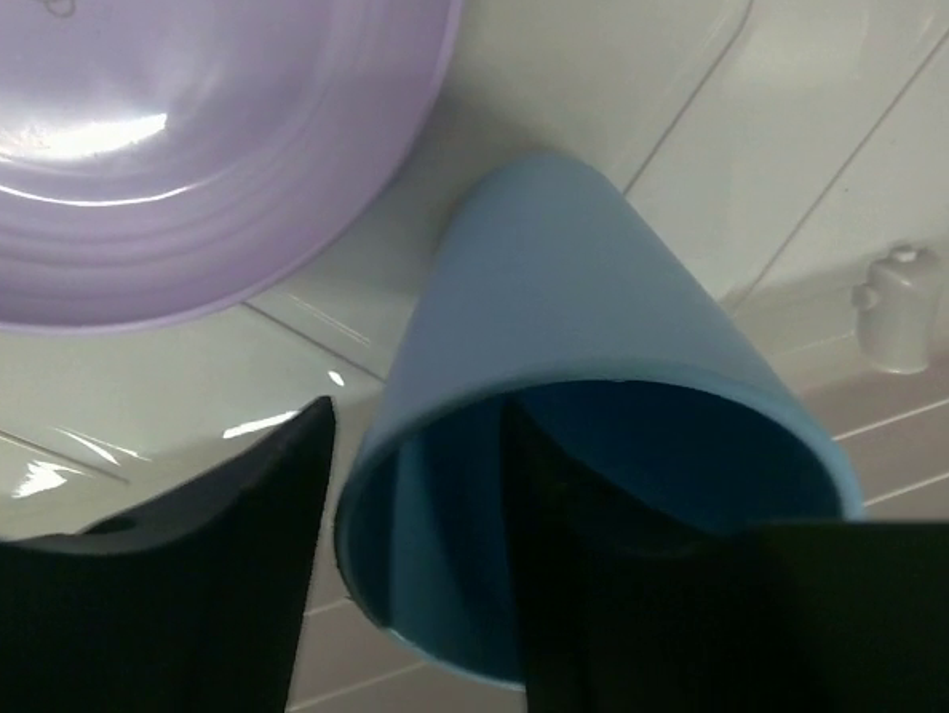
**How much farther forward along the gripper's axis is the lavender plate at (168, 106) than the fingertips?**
Looks like 7.8 centimeters.

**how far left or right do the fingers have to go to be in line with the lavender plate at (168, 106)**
7.1 centimeters to the left or so.

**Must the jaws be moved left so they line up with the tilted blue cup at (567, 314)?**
no

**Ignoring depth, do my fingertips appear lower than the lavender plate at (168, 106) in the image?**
Yes.

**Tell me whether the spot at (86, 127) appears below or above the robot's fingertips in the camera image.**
The spot at (86, 127) appears above the robot's fingertips in the camera image.

